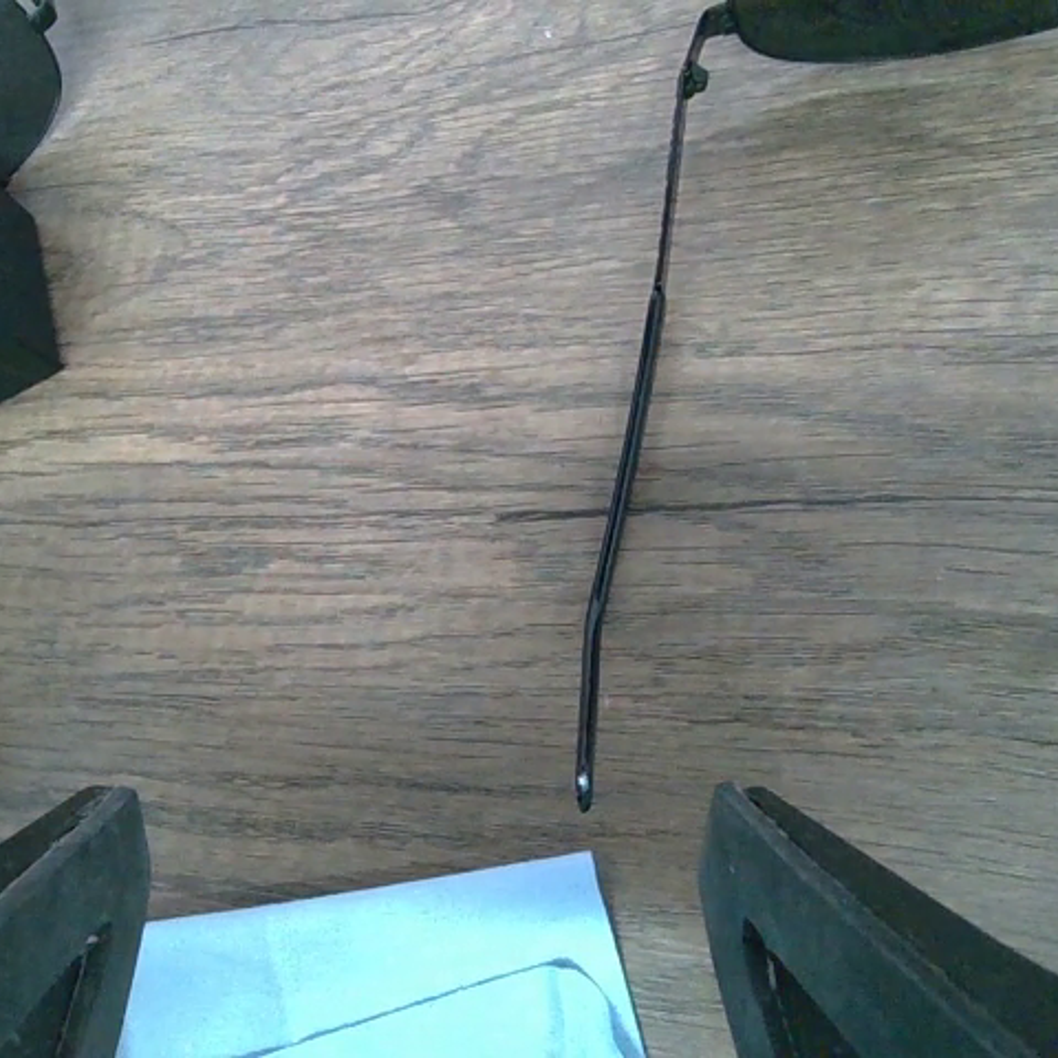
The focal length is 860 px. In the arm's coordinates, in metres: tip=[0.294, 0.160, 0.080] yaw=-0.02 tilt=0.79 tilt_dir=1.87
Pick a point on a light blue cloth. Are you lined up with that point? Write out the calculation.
Light blue cloth: pixel (494, 959)
Going straight down, the gripper lands at: (538, 822)
Offset right in the picture: about -0.009 m
Offset up in the picture: about -0.023 m
Picture right, in the arm's axes = (cos(yaw), sin(yaw)) = (cos(-0.02), sin(-0.02)) = (1.000, -0.020)
Picture up, in the arm's axes = (-sin(yaw), cos(yaw)) = (0.020, 1.000)
Move = offset right * picture right + offset up * picture up = -0.009 * (1.000, -0.020) + (-0.023) * (0.020, 1.000) = (-0.009, -0.023) m
Target = tip + move = (0.294, 0.160) + (-0.009, -0.023) = (0.285, 0.137) m
Length of the move = sqrt((-0.009)^2 + (-0.023)^2) = 0.025 m
Lined up (within 0.02 m)? 0.025 >= 0.02, so no
